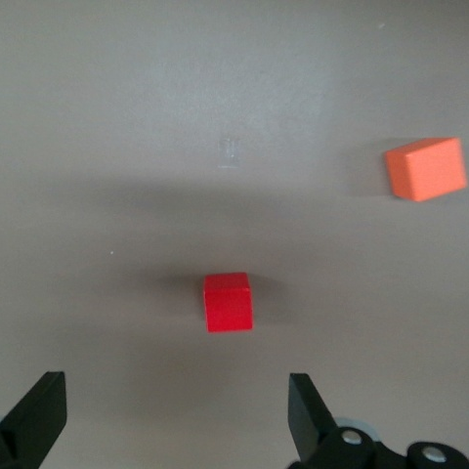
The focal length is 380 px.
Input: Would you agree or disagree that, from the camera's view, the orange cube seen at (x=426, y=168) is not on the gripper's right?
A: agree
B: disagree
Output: B: disagree
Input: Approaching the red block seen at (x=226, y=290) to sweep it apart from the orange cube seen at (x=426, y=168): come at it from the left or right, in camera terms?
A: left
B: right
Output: B: right
